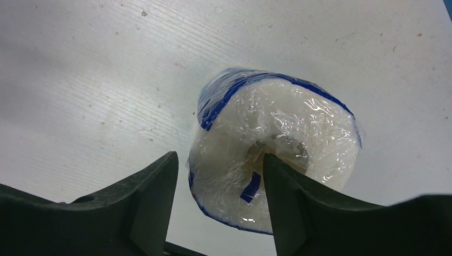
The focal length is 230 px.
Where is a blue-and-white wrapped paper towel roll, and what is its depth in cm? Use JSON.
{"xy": [277, 133], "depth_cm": 13.0}
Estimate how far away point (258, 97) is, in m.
0.125
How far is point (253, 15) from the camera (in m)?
0.222
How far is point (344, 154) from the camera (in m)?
0.140
